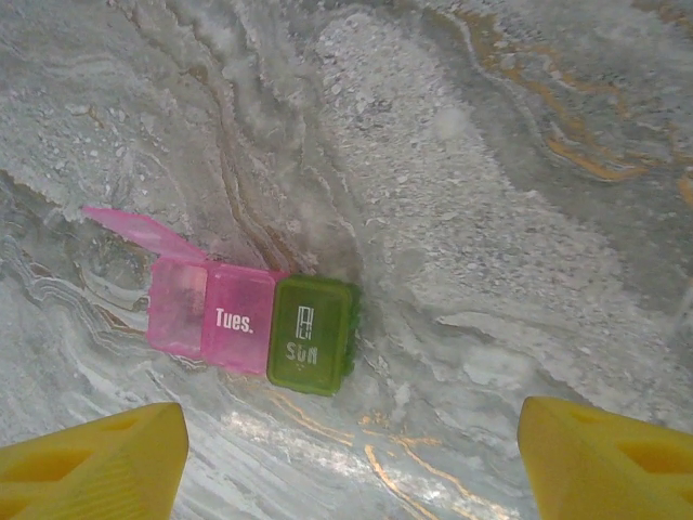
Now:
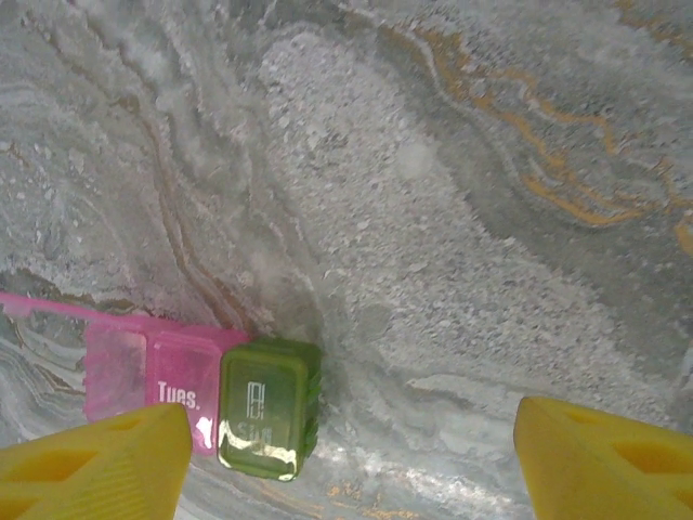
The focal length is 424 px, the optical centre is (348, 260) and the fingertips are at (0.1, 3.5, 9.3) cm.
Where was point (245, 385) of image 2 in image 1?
[295, 308]
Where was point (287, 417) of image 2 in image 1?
[332, 339]
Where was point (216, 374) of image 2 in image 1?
[269, 301]
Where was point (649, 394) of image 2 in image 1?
[652, 329]
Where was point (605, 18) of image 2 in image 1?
[621, 3]
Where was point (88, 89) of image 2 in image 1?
[162, 60]
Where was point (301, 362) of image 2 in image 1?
[346, 290]
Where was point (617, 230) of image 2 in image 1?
[627, 183]
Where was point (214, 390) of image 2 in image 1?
[267, 315]
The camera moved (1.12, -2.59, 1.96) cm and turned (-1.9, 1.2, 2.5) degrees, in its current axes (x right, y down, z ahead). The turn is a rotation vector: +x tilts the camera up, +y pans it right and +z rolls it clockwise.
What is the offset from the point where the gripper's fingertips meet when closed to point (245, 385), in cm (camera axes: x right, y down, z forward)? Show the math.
In image 1: (295, 308)
Lens distortion: small
Corrected for the turn = (295, 308) rotated by (1.9, -1.2, -2.5) degrees = (288, 296)
Shift in y = 296 - 385 = -89 px
Pixels from centre = 296 - 260 = 36 px
Depth = (focal length × move down - pixels from centre × move ahead) / shift = (424 × (-2.59) - 36 × 1.96) / (-89) = (-1098.16 - 70.56) / (-89) = -1168.72 / (-89) = 13.1 cm
Right of the camera = (x - centre x) × depth / focal length = (245 - 348) × 13.1 / 424 = -3.2 cm
Down from the camera = (y - centre y) × depth / focal length = (385 - 260) × 13.1 / 424 = 3.9 cm
From the fingertips = (right, down, depth) - fingertips = (-3.2, 3.9, 13.1) - (0.1, 3.5, 9.3) = (-3.3, 0.4, 3.8) cm
Would closing now pinch that exact spot? no
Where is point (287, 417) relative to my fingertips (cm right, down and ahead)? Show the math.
In image 1: (332, 339)
Lens distortion: small
Corrected for the turn = (332, 339) rotated by (1.9, -1.2, -2.5) degrees = (326, 325)
Shift in y = 325 - 417 = -92 px
Pixels from centre = 325 - 260 = 65 px
Depth = (focal length × move down - pixels from centre × move ahead) / shift = (424 × (-2.59) - 65 × 1.96) / (-92) = (-1098.16 - 127.4) / (-92) = -1225.56 / (-92) = 13.3 cm
Right of the camera = (x - centre x) × depth / focal length = (287 - 348) × 13.3 / 424 = -1.9 cm
Down from the camera = (y - centre y) × depth / focal length = (417 - 260) × 13.3 / 424 = 4.9 cm
From the fingertips = (right, down, depth) - fingertips = (-1.9, 4.9, 13.3) - (0.1, 3.5, 9.3) = (-2.0, 1.4, 4.0) cm
Would closing now pinch that exact spot? no
